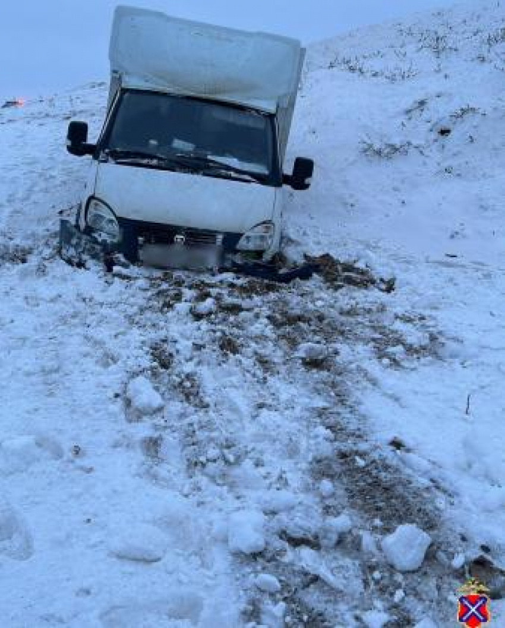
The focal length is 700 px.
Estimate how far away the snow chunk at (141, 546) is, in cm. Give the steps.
Edges: (110, 543), (166, 543)
True size ≈ 28.1 cm
Apparent size = 166 - 110 = 56 px
Depth = focal length · true size / apparent size = 700 · 28.1 / 56 = 351.2 cm
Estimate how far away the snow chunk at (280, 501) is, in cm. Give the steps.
Edges: (262, 501), (298, 501)
True size ≈ 20.3 cm
Apparent size = 298 - 262 = 36 px
Depth = focal length · true size / apparent size = 700 · 20.3 / 36 = 394.7 cm
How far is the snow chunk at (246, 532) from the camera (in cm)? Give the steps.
Edges: (247, 510), (247, 554)
True size ≈ 22.6 cm
Apparent size = 554 - 510 = 44 px
Depth = focal length · true size / apparent size = 700 · 22.6 / 44 = 359.5 cm
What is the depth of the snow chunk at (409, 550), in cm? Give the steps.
Edges: (390, 564), (424, 531)
True size ≈ 24.4 cm
Apparent size = √((424 - 390)² + (564 - 531)²) = 47 px
Depth = focal length · true size / apparent size = 700 · 24.4 / 47 = 363.4 cm
